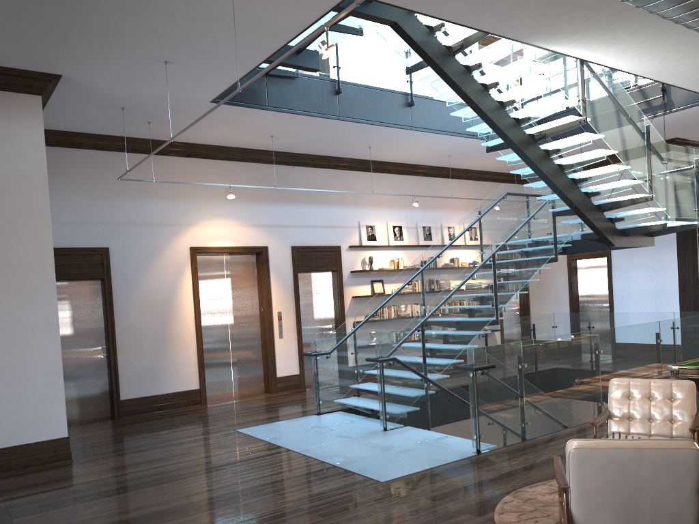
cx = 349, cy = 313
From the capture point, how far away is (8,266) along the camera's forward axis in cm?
666

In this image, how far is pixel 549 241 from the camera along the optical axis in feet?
31.5

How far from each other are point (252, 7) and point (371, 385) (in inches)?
212

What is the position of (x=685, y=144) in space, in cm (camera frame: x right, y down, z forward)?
(679, -342, 1223)

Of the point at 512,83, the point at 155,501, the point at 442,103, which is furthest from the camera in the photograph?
the point at 512,83

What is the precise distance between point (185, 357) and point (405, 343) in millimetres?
4158

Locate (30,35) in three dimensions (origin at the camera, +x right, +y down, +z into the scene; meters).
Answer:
(-3.06, -2.66, 5.80)

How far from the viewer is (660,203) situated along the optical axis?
28.0 ft

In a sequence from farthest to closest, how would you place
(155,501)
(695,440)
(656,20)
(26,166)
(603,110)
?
(603,110), (26,166), (656,20), (155,501), (695,440)

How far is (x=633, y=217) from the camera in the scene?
883 cm

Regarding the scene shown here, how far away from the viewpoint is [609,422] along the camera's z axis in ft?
17.2

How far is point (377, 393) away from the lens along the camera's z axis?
29.2 feet

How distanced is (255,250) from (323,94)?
10.2ft

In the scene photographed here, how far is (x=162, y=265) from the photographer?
9923 mm

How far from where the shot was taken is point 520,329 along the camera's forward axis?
455 inches

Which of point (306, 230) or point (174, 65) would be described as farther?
point (306, 230)

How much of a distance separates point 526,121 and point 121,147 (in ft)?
20.1

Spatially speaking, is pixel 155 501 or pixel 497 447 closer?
pixel 155 501

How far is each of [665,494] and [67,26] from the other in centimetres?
616

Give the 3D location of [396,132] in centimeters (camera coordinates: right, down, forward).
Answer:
(80, -305, 1019)

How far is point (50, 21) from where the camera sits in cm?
554

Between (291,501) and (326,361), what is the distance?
388 centimetres

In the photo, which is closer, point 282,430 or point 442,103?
point 282,430
